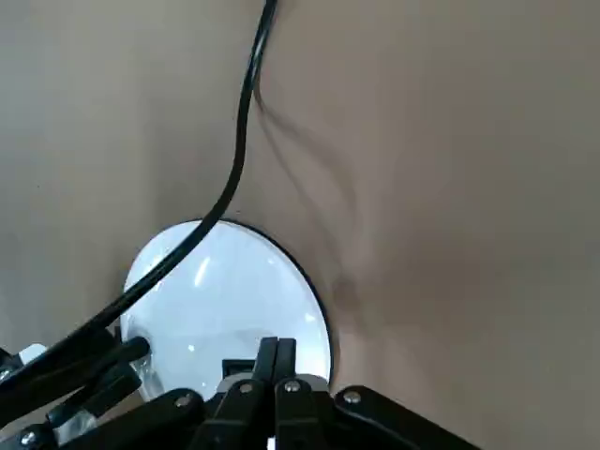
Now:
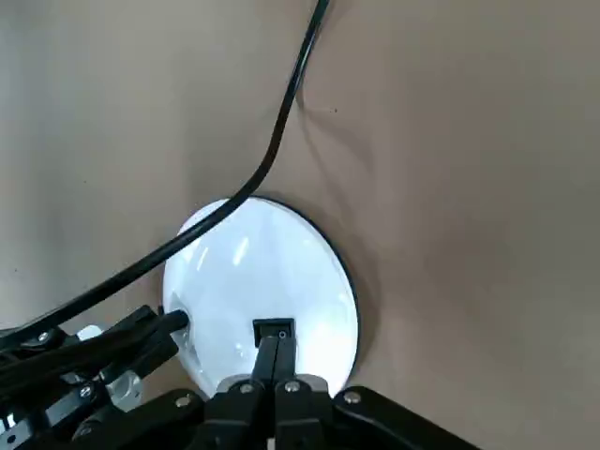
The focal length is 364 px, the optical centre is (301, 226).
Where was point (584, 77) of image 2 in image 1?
[549, 64]
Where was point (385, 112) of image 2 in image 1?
[345, 108]
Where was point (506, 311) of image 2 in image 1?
[479, 320]
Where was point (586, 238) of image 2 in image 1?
[559, 238]
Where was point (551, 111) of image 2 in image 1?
[517, 101]
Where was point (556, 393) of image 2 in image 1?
[535, 408]
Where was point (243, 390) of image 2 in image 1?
on the gripper
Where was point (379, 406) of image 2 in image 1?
on the gripper
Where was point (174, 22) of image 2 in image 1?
[127, 21]
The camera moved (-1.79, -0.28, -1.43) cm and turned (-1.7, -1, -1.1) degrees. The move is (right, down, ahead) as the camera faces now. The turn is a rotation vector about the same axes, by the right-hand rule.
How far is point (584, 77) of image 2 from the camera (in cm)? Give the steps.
Same point in image 1: (549, 64)
Lens distortion: small
Without the rotation = (549, 64) rotated by (1.7, 1, 1.1) degrees = (565, 54)
Disparity in y = 54 - 77 = -23 px
Pixels from centre = 54 - 226 = -172 px
Depth = (focal length * move down - pixels from centre * move ahead) / disparity = (364 * (-0.28) - (-172) * (-1.43)) / (-23) = (-101.92 - 245.96) / (-23) = -347.88 / (-23) = 15.1 cm
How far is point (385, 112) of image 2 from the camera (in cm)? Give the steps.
Same point in image 1: (345, 108)
Lens distortion: small
Without the rotation = (345, 108) rotated by (1.7, 1, 1.1) degrees = (354, 97)
Disparity in x = 354 - 385 = -31 px
Pixels from centre = 354 - 301 = 53 px
Depth = (focal length * move right - pixels from centre * move ahead) / disparity = (364 * (-1.79) - 53 * (-1.43)) / (-31) = (-651.56 - (-75.79)) / (-31) = -575.77 / (-31) = 18.6 cm
